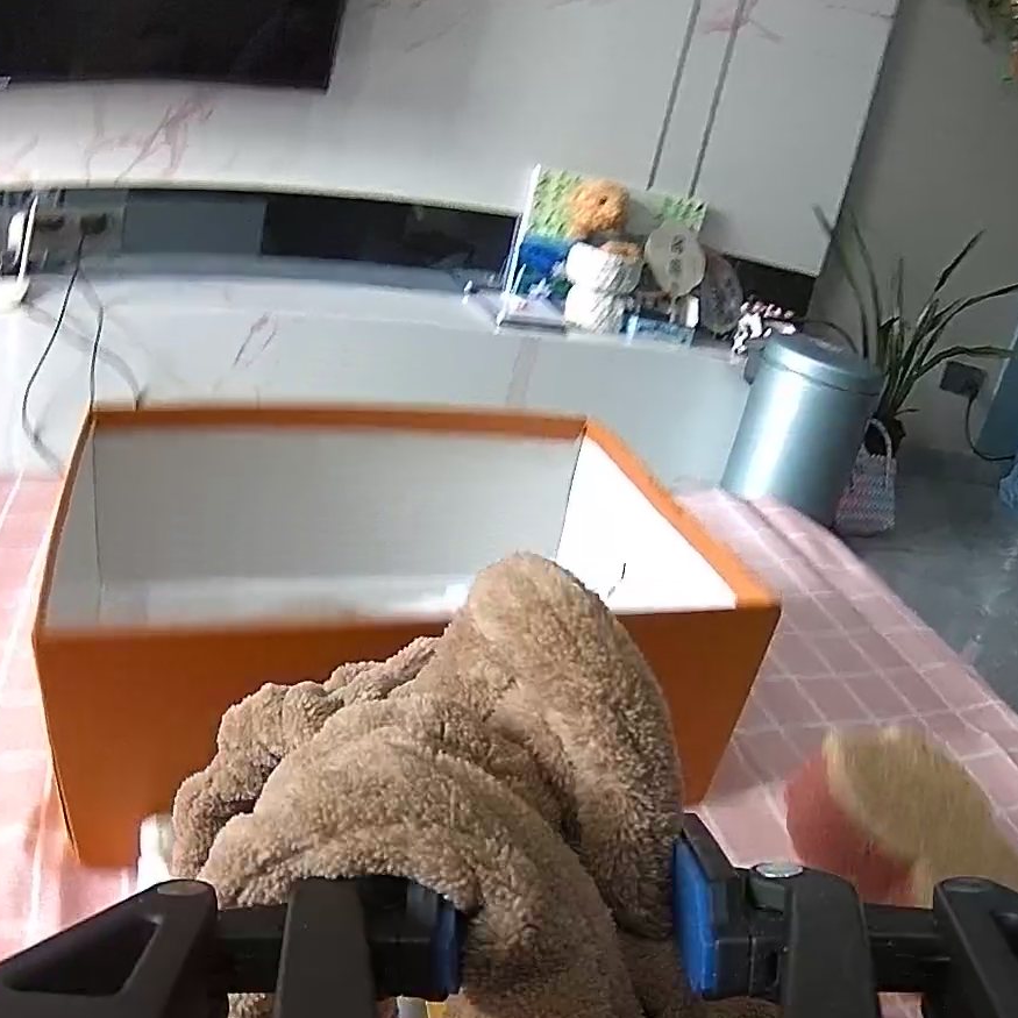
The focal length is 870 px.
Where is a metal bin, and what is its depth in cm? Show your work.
Position in the image: (799, 426)
Endpoints: (745, 406), (858, 444)
Size in the image = sqrt((858 - 745)^2 + (444 - 406)^2) = 119 px
True size: about 23.2 cm
Depth = focal length * true size / size in the image = 870 * 23.2 / 119 = 169.6 cm
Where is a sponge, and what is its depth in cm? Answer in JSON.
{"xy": [901, 801], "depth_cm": 26.3}
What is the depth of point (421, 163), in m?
1.487
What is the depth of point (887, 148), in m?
1.769
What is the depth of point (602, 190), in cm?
155.1
